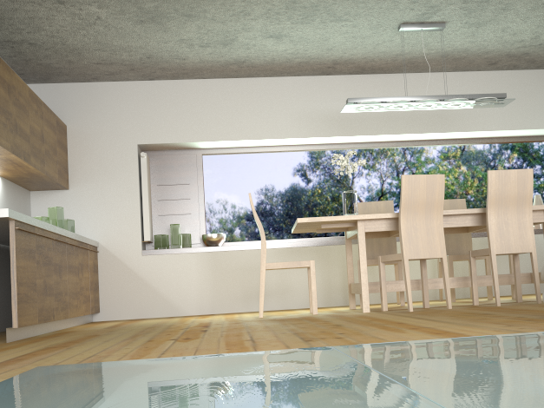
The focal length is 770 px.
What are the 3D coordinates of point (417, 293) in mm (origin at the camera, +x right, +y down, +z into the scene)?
(1538, 947, 8026)

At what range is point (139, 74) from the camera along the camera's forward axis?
7.85 metres

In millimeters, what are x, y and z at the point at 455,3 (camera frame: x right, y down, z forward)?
(1500, -1629, 6253)

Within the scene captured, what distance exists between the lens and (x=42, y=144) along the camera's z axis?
6875mm

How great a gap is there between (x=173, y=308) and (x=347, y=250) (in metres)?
2.04

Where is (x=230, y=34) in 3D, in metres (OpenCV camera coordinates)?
(-0.36, -1.47, 6.76)

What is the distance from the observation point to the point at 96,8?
602 cm

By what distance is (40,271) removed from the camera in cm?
540

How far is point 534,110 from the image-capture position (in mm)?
8327

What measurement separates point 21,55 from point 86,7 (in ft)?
4.52

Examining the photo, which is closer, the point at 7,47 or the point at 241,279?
the point at 7,47

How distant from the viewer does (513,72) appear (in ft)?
27.4

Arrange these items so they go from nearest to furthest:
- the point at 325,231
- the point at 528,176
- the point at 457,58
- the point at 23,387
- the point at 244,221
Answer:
the point at 23,387
the point at 528,176
the point at 325,231
the point at 457,58
the point at 244,221

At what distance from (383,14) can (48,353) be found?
4.14m

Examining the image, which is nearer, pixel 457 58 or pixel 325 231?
pixel 325 231

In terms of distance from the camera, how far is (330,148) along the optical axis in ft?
28.0

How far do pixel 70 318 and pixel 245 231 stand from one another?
92.8 inches

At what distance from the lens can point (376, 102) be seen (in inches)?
258

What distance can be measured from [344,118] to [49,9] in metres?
3.34

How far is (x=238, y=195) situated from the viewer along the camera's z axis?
8453 millimetres

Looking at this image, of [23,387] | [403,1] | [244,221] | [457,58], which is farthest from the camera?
[244,221]

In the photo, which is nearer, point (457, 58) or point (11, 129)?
point (11, 129)

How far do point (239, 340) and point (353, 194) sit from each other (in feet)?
9.90
